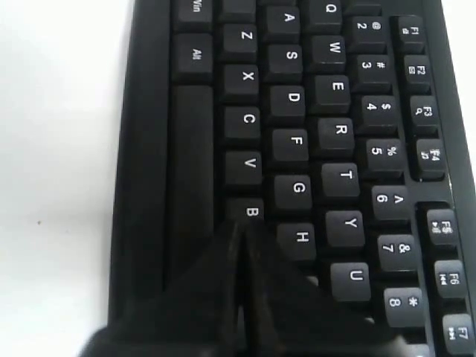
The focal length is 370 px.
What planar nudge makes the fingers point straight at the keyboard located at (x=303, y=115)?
26 mm right; 40 mm up

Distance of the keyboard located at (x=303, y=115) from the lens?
Roughly 150 mm

